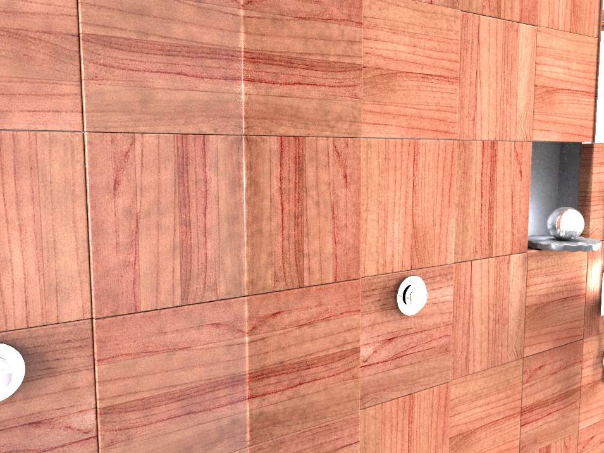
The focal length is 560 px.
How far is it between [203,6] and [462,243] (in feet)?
2.17

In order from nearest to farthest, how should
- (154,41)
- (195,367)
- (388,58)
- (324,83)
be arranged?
1. (388,58)
2. (324,83)
3. (154,41)
4. (195,367)

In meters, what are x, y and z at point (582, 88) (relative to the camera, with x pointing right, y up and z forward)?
(0.26, 0.13, 0.52)

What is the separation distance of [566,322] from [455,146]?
23 cm

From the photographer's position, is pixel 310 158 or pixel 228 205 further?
pixel 228 205

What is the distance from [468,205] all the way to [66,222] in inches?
25.4

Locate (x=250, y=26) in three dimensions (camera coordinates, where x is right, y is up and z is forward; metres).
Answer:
(-0.09, 0.37, 1.03)

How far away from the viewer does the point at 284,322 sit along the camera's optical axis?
100 cm

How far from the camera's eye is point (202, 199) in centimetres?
105

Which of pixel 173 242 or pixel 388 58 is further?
pixel 173 242

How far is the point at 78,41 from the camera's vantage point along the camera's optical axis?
91 cm

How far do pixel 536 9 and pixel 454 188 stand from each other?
21 cm

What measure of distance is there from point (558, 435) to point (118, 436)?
75 centimetres

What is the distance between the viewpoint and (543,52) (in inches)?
21.8

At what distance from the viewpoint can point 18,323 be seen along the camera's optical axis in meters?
0.90

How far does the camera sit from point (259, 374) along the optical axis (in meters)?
1.10

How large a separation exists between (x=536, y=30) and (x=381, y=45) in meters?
0.23

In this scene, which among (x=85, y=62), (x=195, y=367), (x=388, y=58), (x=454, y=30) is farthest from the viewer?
(x=195, y=367)

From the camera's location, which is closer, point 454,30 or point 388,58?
point 454,30

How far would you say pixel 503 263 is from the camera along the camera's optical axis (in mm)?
609

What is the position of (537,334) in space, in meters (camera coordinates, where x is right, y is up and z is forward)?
(0.24, -0.11, 0.58)

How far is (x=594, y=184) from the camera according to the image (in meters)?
0.52

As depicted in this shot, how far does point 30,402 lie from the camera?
36.2 inches
